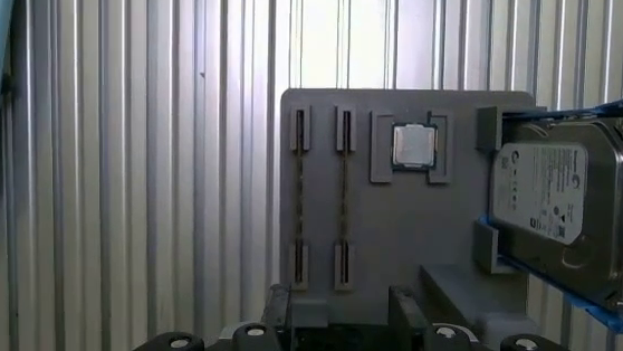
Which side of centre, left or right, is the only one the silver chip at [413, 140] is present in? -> right
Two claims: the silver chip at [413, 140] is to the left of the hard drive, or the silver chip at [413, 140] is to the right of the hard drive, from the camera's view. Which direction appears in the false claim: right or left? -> right
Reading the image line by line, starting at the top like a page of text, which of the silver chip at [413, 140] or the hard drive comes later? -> the hard drive
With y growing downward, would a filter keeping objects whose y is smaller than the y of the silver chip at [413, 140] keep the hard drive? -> no
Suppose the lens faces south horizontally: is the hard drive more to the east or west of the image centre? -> west
